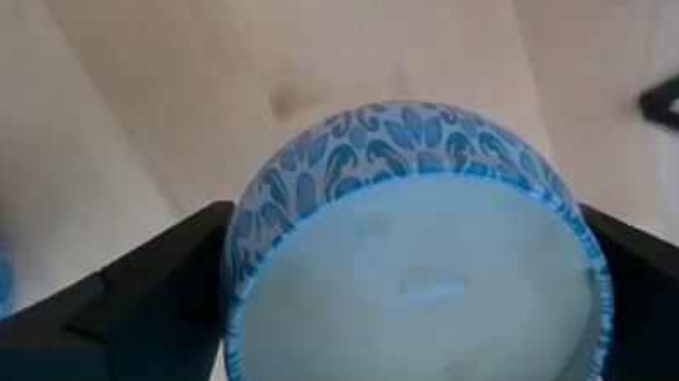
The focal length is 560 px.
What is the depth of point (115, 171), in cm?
18.4
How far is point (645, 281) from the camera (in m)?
0.08
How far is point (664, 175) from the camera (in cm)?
24.8
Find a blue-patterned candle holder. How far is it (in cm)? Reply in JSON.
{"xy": [419, 318], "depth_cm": 8.9}
